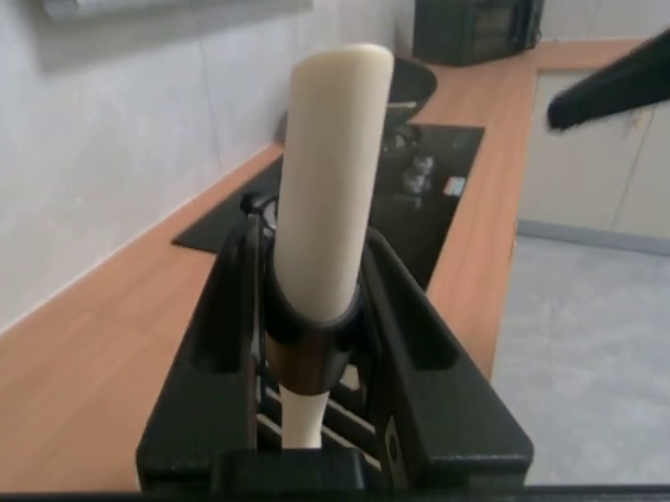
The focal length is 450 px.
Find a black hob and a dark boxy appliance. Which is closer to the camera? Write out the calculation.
Black hob: at (429, 154), depth ~ 94.5 cm
Dark boxy appliance: at (472, 32), depth ~ 138.9 cm
Depths: 94.5 < 138.9
Answer: black hob
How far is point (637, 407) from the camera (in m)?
1.295
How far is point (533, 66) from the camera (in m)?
1.388
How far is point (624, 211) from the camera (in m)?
1.571
